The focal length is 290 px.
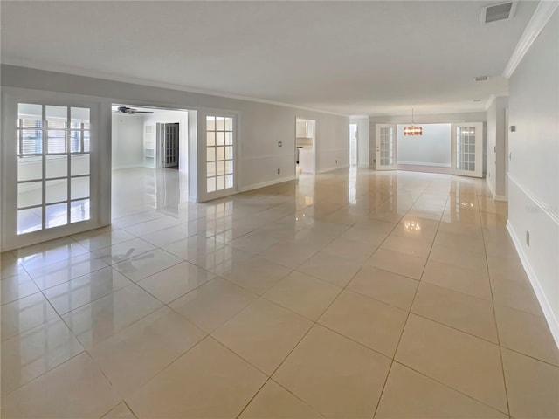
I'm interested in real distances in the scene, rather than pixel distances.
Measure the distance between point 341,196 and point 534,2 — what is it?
15.0 ft

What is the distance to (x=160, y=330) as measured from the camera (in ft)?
6.65

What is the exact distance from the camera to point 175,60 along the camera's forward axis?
12.2ft

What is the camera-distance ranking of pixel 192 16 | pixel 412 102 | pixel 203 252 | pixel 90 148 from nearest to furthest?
pixel 192 16
pixel 203 252
pixel 90 148
pixel 412 102

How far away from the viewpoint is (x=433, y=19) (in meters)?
2.57

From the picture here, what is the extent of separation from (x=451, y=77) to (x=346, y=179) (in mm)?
4529

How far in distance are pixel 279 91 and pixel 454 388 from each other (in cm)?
573

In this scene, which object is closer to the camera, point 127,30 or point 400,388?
point 400,388

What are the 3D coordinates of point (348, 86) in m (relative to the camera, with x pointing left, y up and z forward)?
(-1.29, 2.31, 5.54)

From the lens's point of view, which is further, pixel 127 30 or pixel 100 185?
pixel 100 185

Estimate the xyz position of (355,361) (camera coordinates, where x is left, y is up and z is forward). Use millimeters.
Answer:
(-444, -895, 1727)

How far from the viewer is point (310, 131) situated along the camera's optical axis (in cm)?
1046

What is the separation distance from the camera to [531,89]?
280 cm

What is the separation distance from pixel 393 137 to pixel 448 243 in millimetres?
8573

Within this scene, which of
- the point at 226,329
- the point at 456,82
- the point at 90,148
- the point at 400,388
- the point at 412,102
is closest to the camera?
the point at 400,388

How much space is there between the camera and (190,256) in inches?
132

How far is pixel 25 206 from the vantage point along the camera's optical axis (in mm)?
3775

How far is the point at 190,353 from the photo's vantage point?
5.92 feet

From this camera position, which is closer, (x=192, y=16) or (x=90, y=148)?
(x=192, y=16)

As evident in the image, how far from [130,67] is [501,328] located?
4.89m

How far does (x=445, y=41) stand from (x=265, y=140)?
5086 mm

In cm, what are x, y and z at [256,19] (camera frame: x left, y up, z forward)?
(20, 163, 252)

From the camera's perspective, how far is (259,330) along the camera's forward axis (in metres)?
2.03
